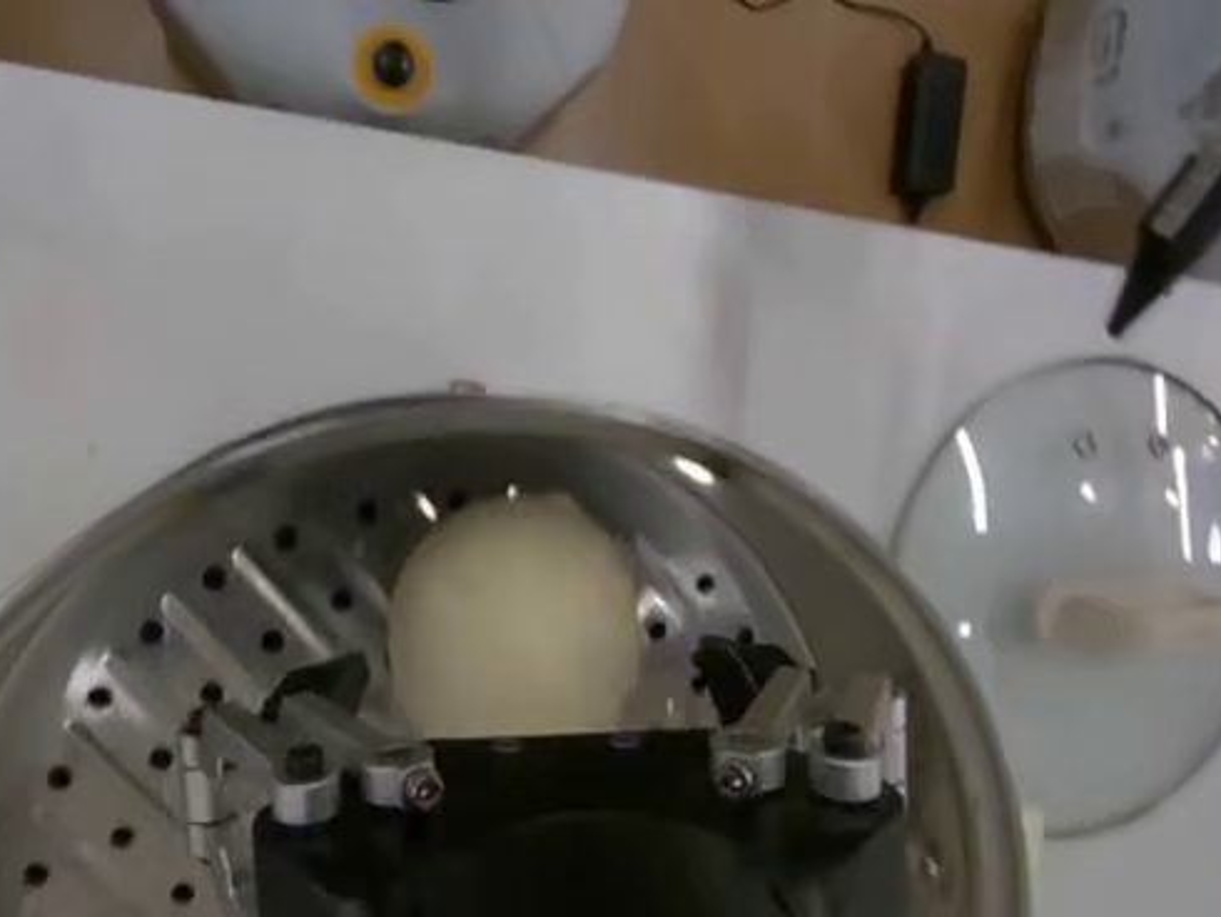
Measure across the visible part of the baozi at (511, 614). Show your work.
Physical size ≈ 6.8 cm
Opposite edges: (390, 620), (637, 609)
Apparent size = sqrt((637 - 390)^2 + (620 - 609)^2) = 247 px
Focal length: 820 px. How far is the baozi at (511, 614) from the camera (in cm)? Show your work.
Distance = focal length * physical size / apparent size = 820 * 6.8 / 247 = 22.6 cm
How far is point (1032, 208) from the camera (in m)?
1.331
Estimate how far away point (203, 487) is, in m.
0.168
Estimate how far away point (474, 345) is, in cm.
39.3
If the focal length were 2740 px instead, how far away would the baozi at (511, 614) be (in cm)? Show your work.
Distance = focal length * physical size / apparent size = 2740 * 6.8 / 247 = 75.4 cm
